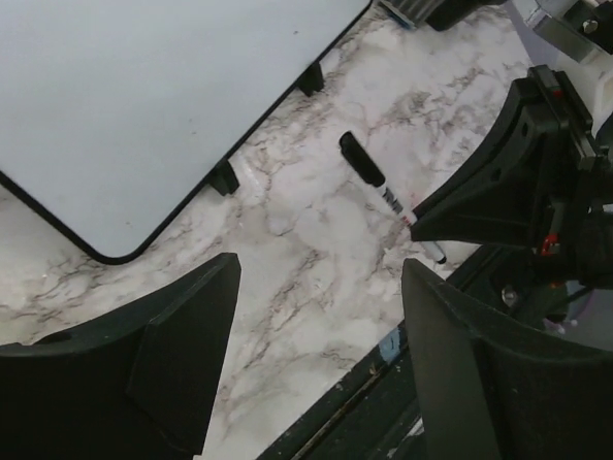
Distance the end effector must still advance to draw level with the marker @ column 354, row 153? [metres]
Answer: 0.114
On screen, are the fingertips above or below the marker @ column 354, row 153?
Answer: below
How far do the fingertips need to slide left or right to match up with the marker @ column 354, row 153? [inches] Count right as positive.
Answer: 0.8
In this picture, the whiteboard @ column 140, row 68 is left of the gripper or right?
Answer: left
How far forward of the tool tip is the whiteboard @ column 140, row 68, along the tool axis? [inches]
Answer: 6.7
